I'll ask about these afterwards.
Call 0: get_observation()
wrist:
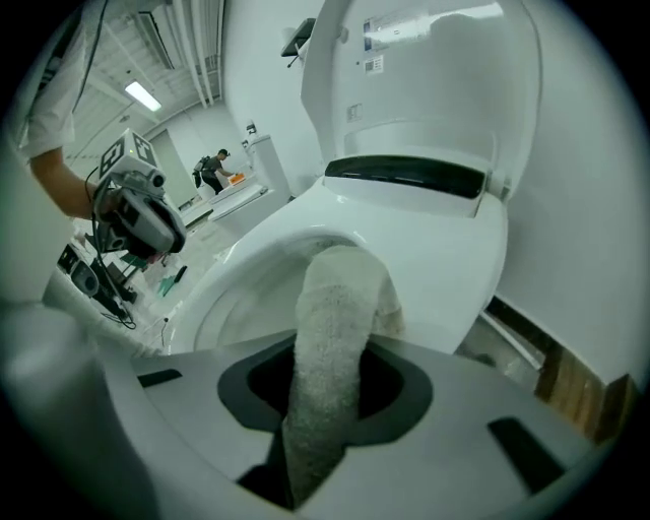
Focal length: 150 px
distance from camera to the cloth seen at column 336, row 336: 68 mm.
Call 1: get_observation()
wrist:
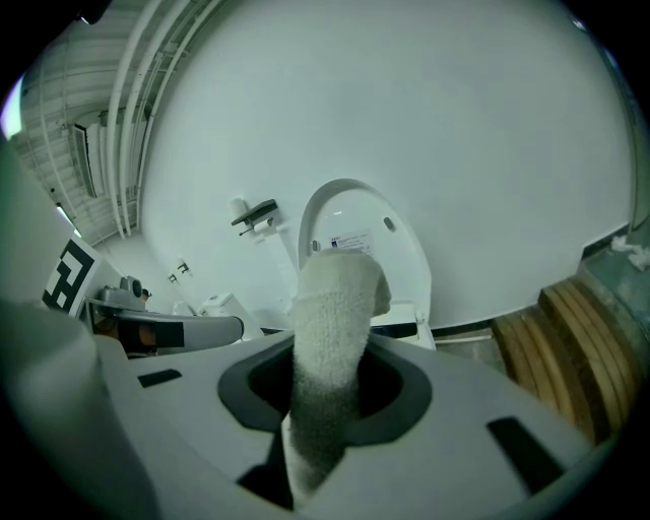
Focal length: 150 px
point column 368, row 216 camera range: 464 mm.
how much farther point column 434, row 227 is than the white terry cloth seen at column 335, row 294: 456 mm.
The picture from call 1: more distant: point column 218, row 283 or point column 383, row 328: Point column 218, row 283.
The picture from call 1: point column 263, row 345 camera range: 75 mm.
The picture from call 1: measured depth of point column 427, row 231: 546 mm.
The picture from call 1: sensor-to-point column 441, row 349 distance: 689 mm.
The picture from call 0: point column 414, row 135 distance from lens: 202 mm.
